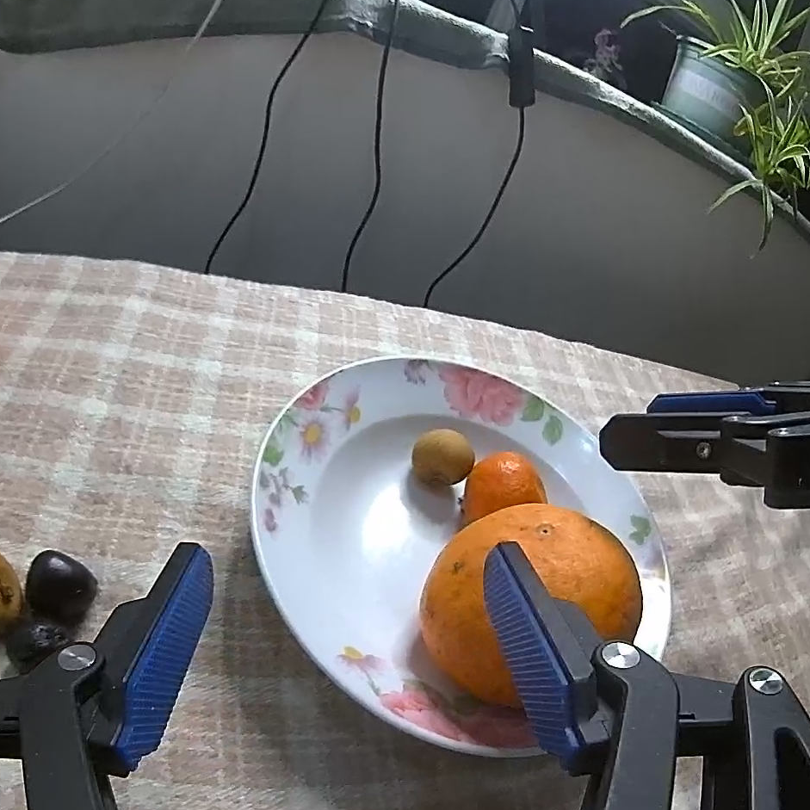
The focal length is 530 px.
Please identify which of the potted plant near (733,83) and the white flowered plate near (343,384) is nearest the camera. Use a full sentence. Weighing the potted plant near (733,83) against the white flowered plate near (343,384) for camera distance, the nearer is the white flowered plate.
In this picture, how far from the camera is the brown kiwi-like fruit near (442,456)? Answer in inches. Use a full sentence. From the viewpoint of this photo, the brown kiwi-like fruit near (442,456) is 8.6 inches away.
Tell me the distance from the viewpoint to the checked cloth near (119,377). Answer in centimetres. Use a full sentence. The range from the camera to the checked cloth near (119,377) is 23.3 centimetres.
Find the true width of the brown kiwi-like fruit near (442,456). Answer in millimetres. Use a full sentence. Measured across, the brown kiwi-like fruit near (442,456) comes to 27 millimetres.
